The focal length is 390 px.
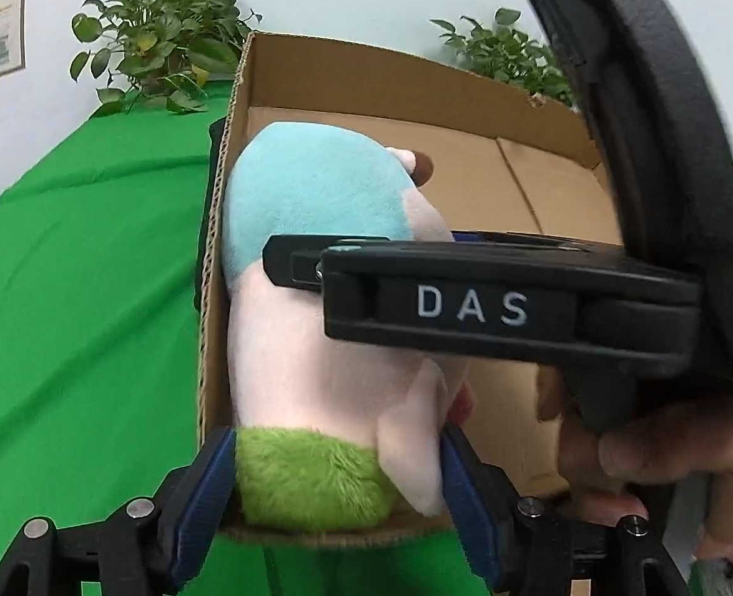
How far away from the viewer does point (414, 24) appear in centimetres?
89.1

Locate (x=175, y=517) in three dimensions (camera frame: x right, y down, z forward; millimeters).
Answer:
(-39, 45, 62)

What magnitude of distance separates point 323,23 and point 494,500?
1.13 m

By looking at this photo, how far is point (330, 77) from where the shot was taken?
0.905 ft

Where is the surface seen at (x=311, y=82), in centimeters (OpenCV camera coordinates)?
(-4.1, -17.7, 27.6)

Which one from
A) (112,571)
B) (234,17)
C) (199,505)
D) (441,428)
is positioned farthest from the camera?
(234,17)

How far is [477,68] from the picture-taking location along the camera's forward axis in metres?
0.98

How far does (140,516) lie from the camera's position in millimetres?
60

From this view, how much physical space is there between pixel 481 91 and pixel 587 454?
305 millimetres

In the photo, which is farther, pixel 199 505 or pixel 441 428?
pixel 441 428

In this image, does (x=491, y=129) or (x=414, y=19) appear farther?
(x=414, y=19)

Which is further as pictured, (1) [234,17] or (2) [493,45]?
(2) [493,45]

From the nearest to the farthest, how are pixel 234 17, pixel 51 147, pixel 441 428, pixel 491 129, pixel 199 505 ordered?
pixel 199 505
pixel 441 428
pixel 491 129
pixel 234 17
pixel 51 147

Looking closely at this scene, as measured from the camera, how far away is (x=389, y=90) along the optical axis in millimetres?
293

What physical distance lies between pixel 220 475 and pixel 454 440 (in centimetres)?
6.4

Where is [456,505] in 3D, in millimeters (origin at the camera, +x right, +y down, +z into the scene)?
(24, 52, 86)

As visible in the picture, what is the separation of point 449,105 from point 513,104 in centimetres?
5.9

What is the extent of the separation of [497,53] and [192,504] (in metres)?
1.17

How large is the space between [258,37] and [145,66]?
57.8cm

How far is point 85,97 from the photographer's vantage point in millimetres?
787

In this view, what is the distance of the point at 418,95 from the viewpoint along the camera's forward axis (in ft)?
0.98

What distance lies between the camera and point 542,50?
0.83m

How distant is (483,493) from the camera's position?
7.9cm
